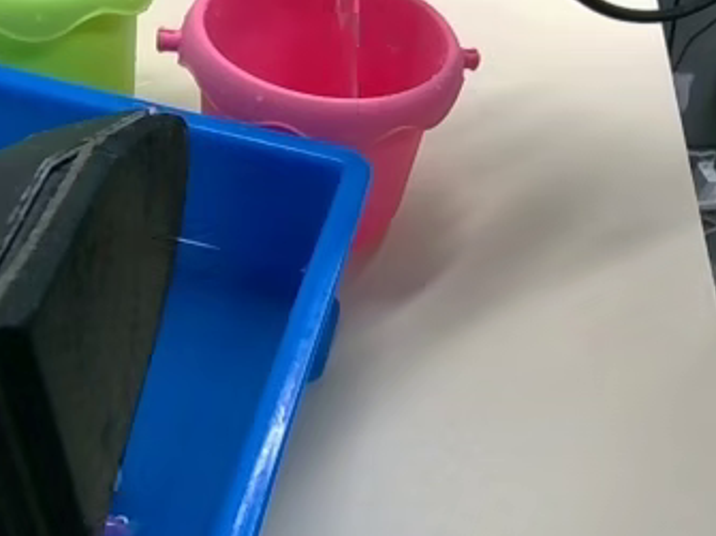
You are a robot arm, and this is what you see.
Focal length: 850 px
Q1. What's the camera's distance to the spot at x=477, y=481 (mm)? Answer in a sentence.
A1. From where the picture was taken, the spot at x=477, y=481 is about 288 mm away.

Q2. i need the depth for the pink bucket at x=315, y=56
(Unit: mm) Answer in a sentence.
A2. The distance between the lens and the pink bucket at x=315, y=56 is 369 mm.

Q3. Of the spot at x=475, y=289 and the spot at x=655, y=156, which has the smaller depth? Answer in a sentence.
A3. In the comparison between the spot at x=475, y=289 and the spot at x=655, y=156, the closer to the camera is the spot at x=475, y=289.

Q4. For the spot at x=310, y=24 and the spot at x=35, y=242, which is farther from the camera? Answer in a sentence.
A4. Of the spot at x=310, y=24 and the spot at x=35, y=242, the more distant from the viewpoint is the spot at x=310, y=24.

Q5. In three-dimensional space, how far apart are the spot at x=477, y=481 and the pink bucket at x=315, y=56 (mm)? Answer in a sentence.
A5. Measured in 3D, the distance from the spot at x=477, y=481 to the pink bucket at x=315, y=56 is 193 mm.

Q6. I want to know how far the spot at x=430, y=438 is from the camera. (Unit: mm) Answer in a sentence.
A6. The camera sees the spot at x=430, y=438 at a depth of 298 mm.

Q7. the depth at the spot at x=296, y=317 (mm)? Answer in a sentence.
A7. The estimated depth of the spot at x=296, y=317 from the camera is 244 mm.

